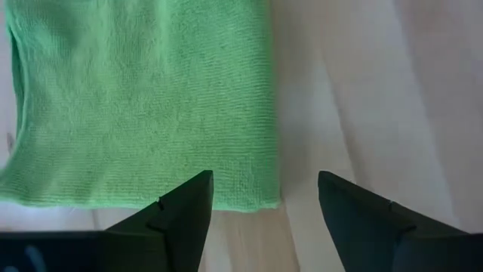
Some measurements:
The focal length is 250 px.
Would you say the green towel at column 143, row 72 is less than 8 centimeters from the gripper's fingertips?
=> No
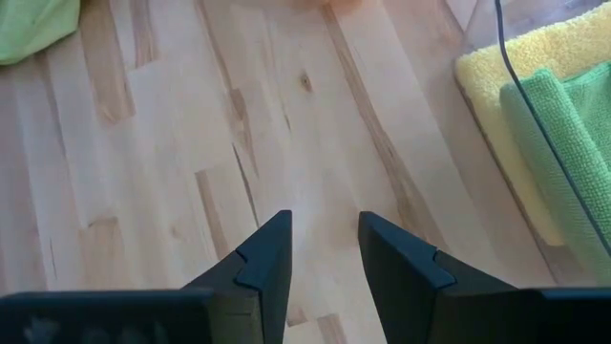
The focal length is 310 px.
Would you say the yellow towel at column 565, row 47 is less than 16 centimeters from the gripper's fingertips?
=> No
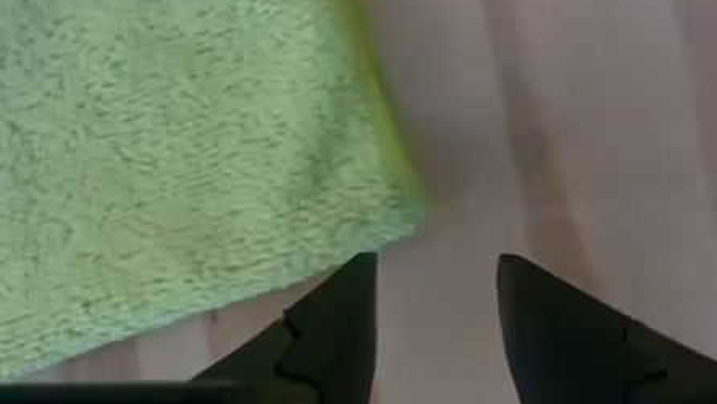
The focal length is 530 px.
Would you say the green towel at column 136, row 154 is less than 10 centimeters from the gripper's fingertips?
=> Yes
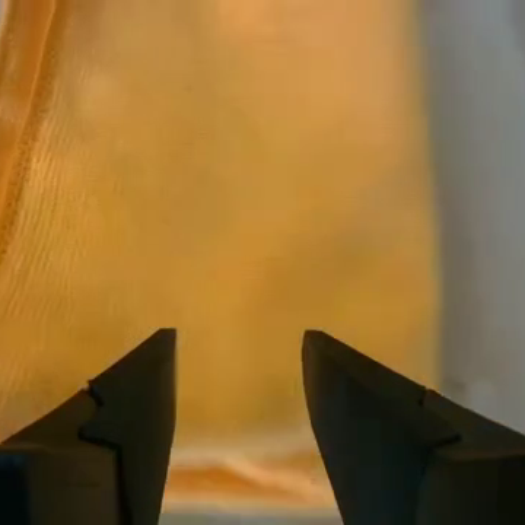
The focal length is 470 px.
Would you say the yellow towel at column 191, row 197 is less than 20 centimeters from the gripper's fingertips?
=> Yes
